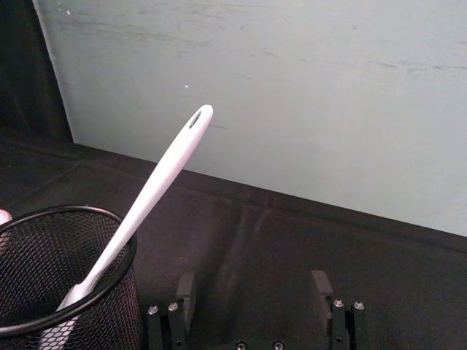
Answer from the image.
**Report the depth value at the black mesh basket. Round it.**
19 centimeters

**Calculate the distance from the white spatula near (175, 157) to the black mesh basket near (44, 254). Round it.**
12 centimeters

